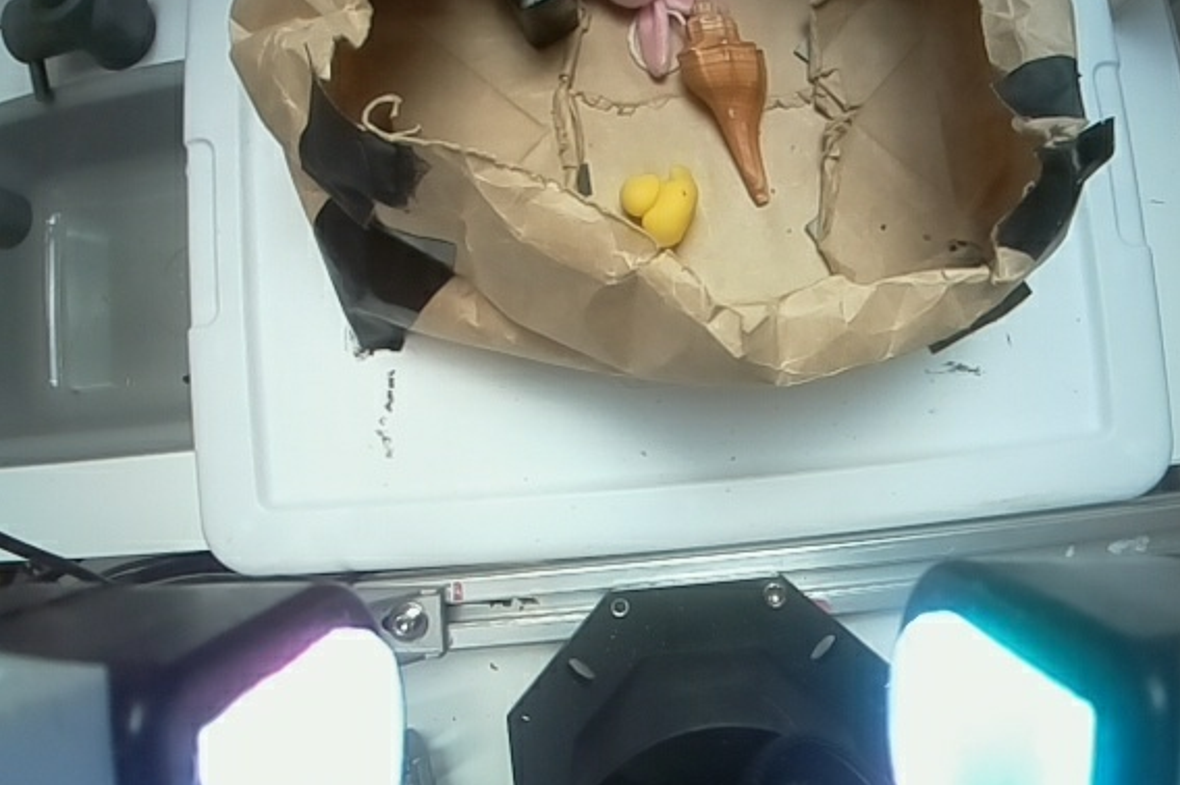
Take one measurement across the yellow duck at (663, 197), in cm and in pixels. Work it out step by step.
Physical span ≈ 2.9 cm
Opposite edges: (640, 175), (691, 224)
Apparent span = √((691 - 640)² + (224 - 175)²) = 71 px
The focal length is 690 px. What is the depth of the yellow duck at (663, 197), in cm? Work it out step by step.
Distance from the camera = focal length × physical span / apparent span = 690 × 2.9 / 71 = 28.2 cm
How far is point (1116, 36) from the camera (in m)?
0.291
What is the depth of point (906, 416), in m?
0.280
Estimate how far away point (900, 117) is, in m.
0.286
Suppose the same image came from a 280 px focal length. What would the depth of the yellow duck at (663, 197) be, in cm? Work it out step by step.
Distance from the camera = focal length × physical span / apparent span = 280 × 2.9 / 71 = 11.4 cm
